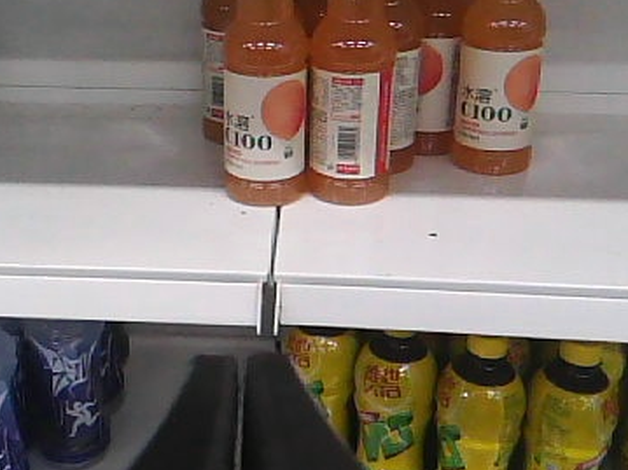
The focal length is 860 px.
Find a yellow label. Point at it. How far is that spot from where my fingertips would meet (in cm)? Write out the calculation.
Where the fingertips would meet: at (240, 416), depth ~ 12.0 cm
Yellow label: at (392, 390), depth ~ 69.5 cm
Forward = object depth - fingertip depth = 69.5 - 12.0 = 57.5 cm
Right of the fingertips ~ 12.3 cm
Down from the fingertips ~ 12.2 cm
Straight-line distance = sqrt(forward**2 + right**2 + down**2) = sqrt(57.5**2 + 12.3**2 + 12.2**2) = 60.1 cm
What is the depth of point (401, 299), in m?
0.558
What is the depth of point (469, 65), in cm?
69.1
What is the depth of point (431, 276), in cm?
56.4
